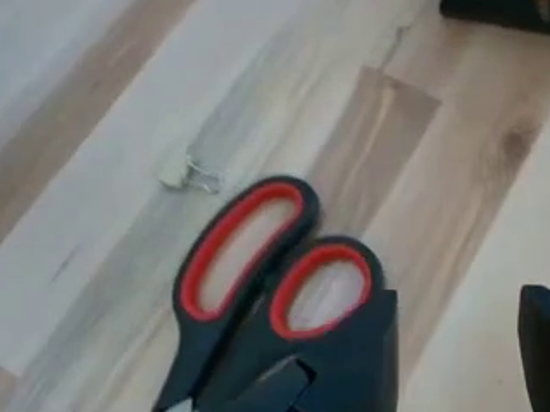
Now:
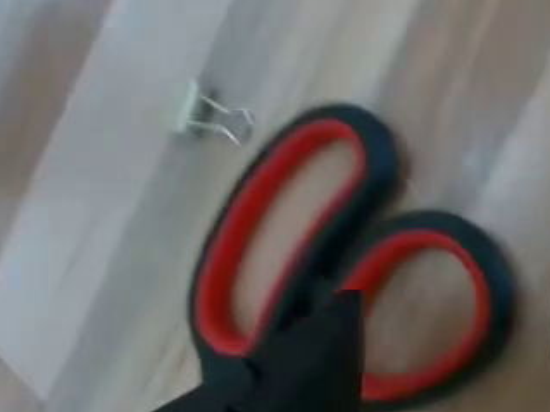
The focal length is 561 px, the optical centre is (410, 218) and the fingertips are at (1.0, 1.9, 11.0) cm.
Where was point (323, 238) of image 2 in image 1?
[275, 248]
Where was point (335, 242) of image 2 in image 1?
[282, 251]
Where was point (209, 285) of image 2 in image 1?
[192, 278]
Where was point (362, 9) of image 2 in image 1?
[301, 126]
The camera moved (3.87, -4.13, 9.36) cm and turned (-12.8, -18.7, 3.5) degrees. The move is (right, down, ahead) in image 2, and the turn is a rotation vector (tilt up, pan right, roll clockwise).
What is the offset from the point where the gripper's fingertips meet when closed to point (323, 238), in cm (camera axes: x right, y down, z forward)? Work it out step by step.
In image 1: (275, 248)
Lens distortion: small
Without the rotation = (275, 248) rotated by (12.8, 18.7, -3.5) degrees = (459, 124)
Disparity in x = 459 − 323 = 136 px
Pixels from centre = 459 − 410 = 49 px
Depth = (focal length × move right − pixels from centre × move ahead) / disparity = (561 × 3.87 − 49 × 9.36) / 136 = (2171.07 − 458.64) / 136 = 1712.43 / 136 = 12.6 cm
Right of the camera = (x − centre x) × depth / focal length = (323 − 410) × 12.6 / 561 = -2.0 cm
Down from the camera = (y − centre y) × depth / focal length = (238 − 218) × 12.6 / 561 = 0.4 cm
From the fingertips = (right, down, depth) − fingertips = (-2.0, 0.4, 12.6) − (1.0, 1.9, 11.0) = (-3.0, -1.5, 1.6) cm
Between the fingers? no
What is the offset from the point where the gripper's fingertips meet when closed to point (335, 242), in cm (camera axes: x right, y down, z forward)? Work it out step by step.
In image 1: (282, 251)
Lens distortion: small
Without the rotation = (282, 251) rotated by (12.8, 18.7, -3.5) degrees = (466, 126)
Disparity in x = 466 − 335 = 131 px
Pixels from centre = 466 − 410 = 56 px
Depth = (focal length × move right − pixels from centre × move ahead) / disparity = (561 × 3.87 − 56 × 9.36) / 131 = (2171.07 − 524.16) / 131 = 1646.91 / 131 = 12.6 cm
Right of the camera = (x − centre x) × depth / focal length = (335 − 410) × 12.6 / 561 = -1.7 cm
Down from the camera = (y − centre y) × depth / focal length = (242 − 218) × 12.6 / 561 = 0.5 cm
From the fingertips = (right, down, depth) − fingertips = (-1.7, 0.5, 12.6) − (1.0, 1.9, 11.0) = (-2.7, -1.4, 1.6) cm
Between the fingers? no
